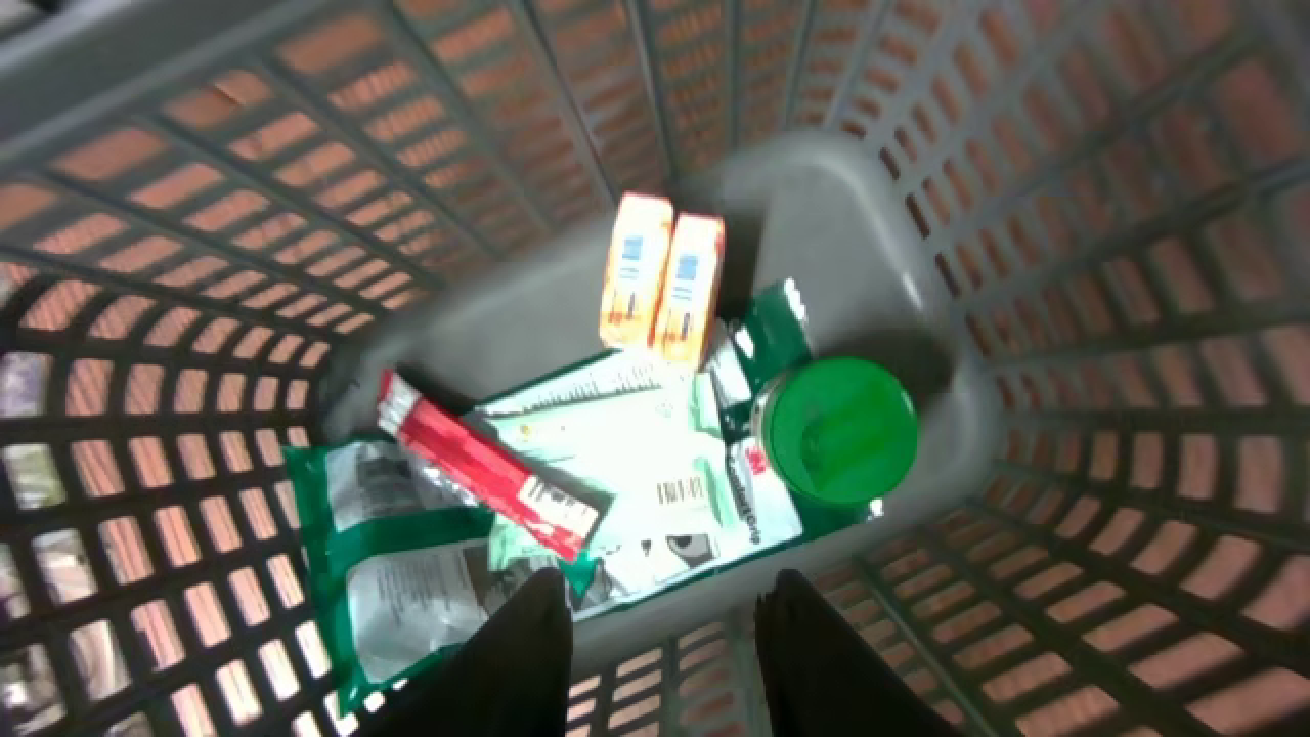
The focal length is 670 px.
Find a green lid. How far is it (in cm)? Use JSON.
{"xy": [840, 426], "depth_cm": 29.0}
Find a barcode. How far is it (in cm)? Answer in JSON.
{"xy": [684, 490], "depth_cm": 34.6}
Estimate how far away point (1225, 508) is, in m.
0.213
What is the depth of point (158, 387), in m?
0.281
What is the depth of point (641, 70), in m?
0.246
